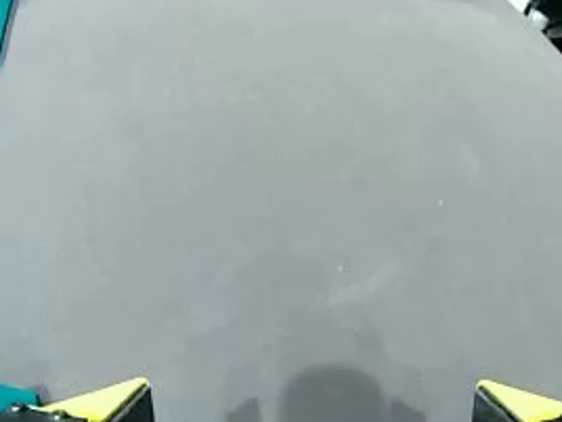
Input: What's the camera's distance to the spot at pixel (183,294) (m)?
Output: Depth: 0.306 metres.
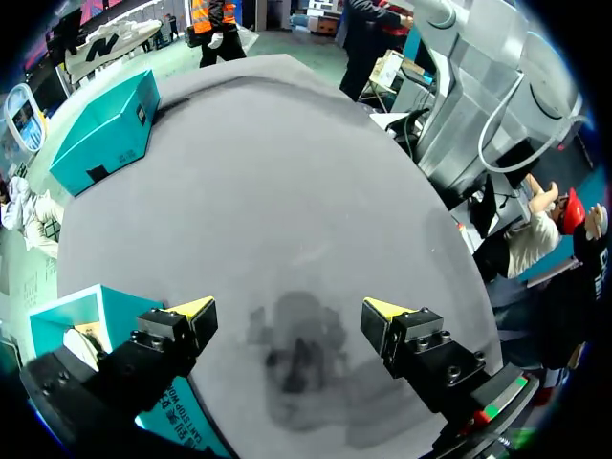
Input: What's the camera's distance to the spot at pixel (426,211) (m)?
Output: Depth: 0.375 metres.
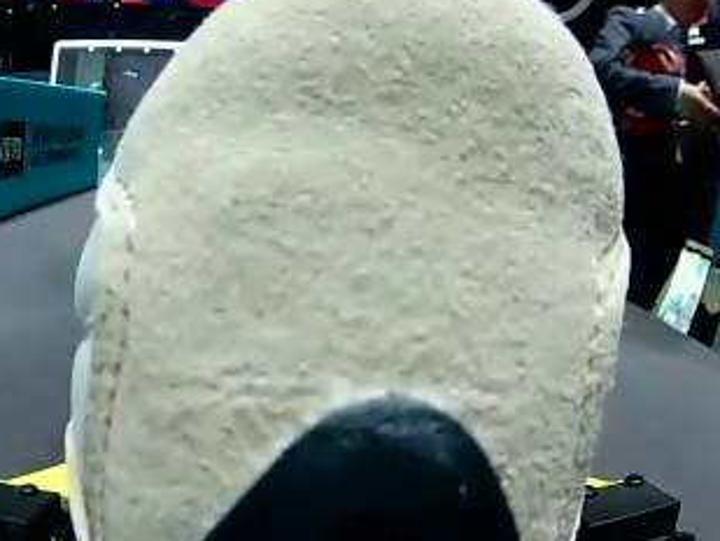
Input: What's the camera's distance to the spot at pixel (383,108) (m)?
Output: Depth: 0.047 metres.
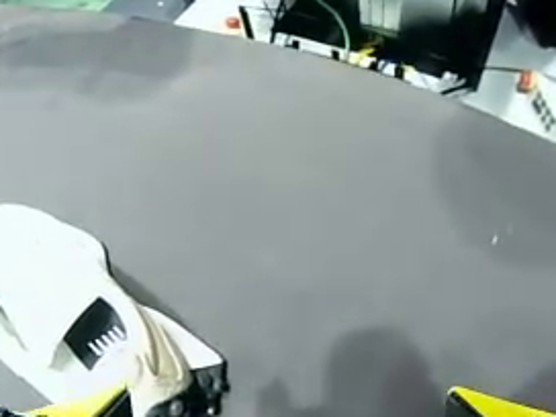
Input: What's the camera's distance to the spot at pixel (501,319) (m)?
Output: Depth: 0.282 metres.
